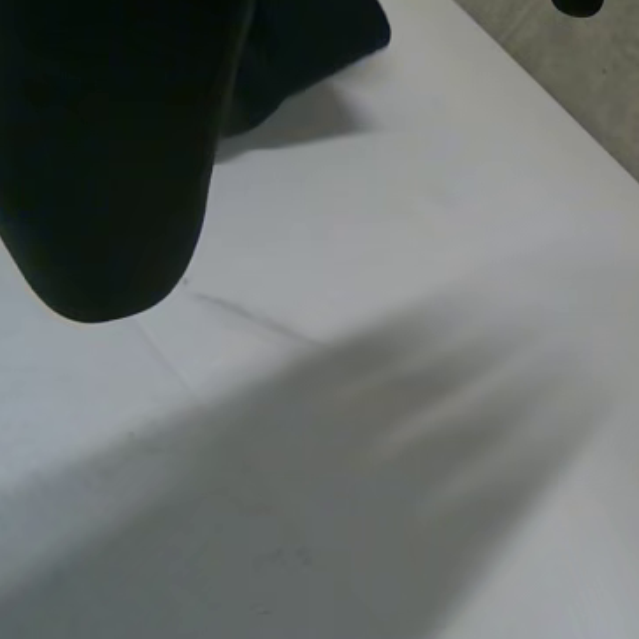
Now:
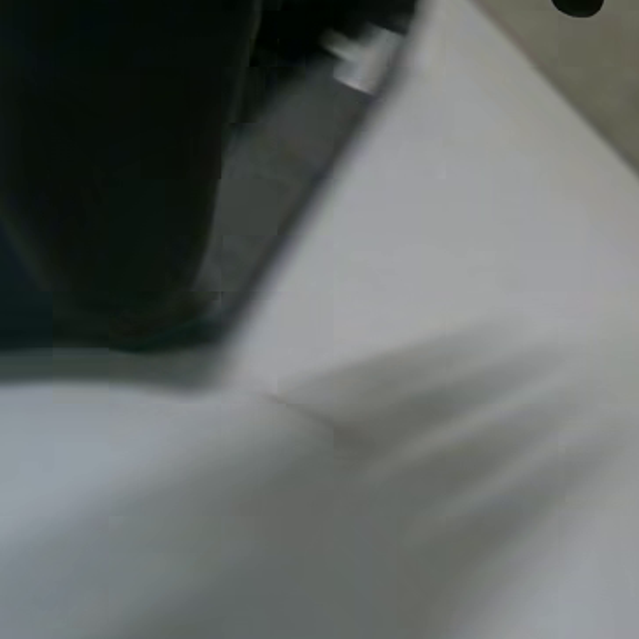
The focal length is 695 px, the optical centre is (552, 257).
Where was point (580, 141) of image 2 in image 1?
[503, 69]
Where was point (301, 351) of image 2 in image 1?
[232, 254]
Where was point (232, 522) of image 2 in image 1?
[176, 409]
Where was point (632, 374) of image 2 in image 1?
[565, 283]
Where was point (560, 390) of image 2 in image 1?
[496, 296]
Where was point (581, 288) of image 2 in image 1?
[512, 205]
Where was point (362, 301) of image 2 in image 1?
[292, 209]
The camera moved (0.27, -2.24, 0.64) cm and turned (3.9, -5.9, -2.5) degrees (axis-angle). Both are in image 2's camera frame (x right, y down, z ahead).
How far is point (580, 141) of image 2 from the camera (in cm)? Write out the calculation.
Same point in image 1: (503, 69)
Lens distortion: small
Without the rotation = (503, 69) rotated by (-3.9, 5.9, 2.5) degrees = (582, 119)
Parallax in y = 119 − 141 = -22 px
Pixels from centre = 119 − 257 = -138 px
Depth = (focal length × move down − pixels from centre × move ahead) / parallax = (695 × (-2.24) − (-138) × 0.64) / (-22) = (-1556.8 − (-88.32)) / (-22) = -1468.48 / (-22) = 66.7 cm
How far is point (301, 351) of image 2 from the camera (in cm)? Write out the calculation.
Same point in image 1: (232, 254)
Lens distortion: small
Without the rotation = (232, 254) rotated by (-3.9, 5.9, 2.5) degrees = (314, 289)
Parallax in y = 289 − 351 = -62 px
Pixels from centre = 289 − 257 = 32 px
Depth = (focal length × move down − pixels from centre × move ahead) / parallax = (695 × (-2.24) − 32 × 0.64) / (-62) = (-1556.8 − 20.48) / (-62) = -1577.28 / (-62) = 25.4 cm
